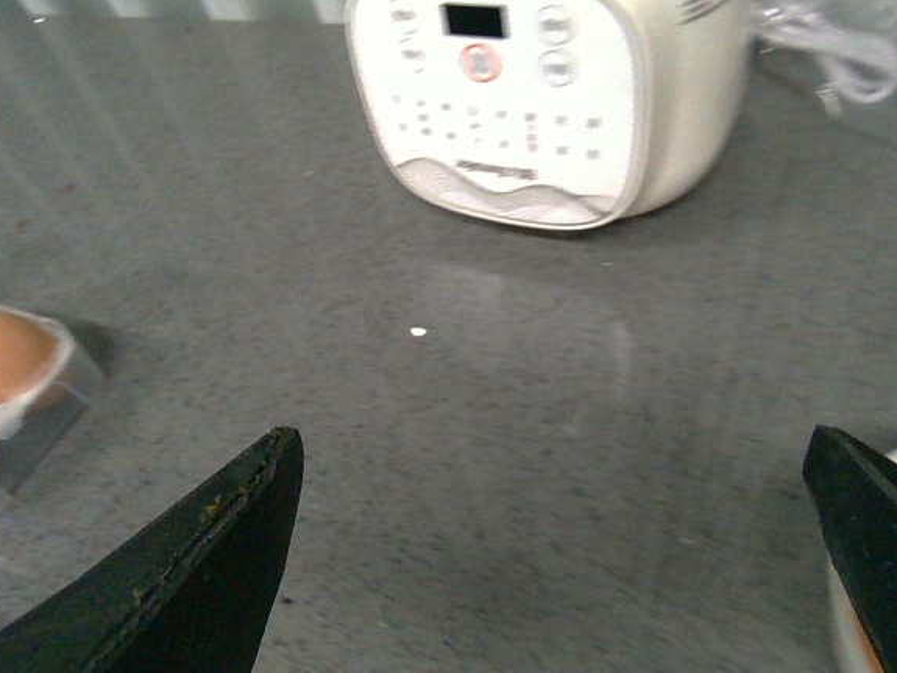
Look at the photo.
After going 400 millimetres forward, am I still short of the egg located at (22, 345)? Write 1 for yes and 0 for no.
0
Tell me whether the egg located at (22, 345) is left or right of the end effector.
Left
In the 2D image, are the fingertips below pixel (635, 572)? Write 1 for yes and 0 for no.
0
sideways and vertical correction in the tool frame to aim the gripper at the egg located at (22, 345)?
230 millimetres to the left / 93 millimetres down
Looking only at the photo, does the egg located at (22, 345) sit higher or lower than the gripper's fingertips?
Higher
